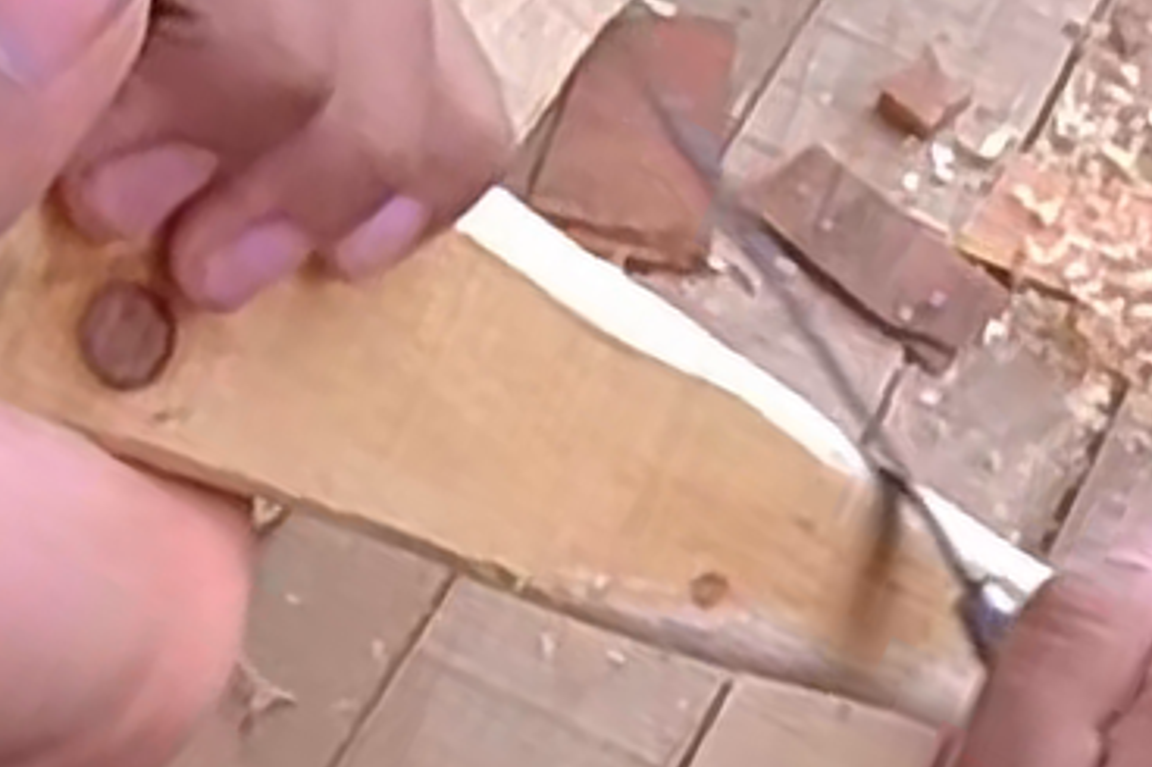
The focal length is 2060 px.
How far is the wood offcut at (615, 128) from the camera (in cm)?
67.0
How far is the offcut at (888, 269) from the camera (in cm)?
65.5
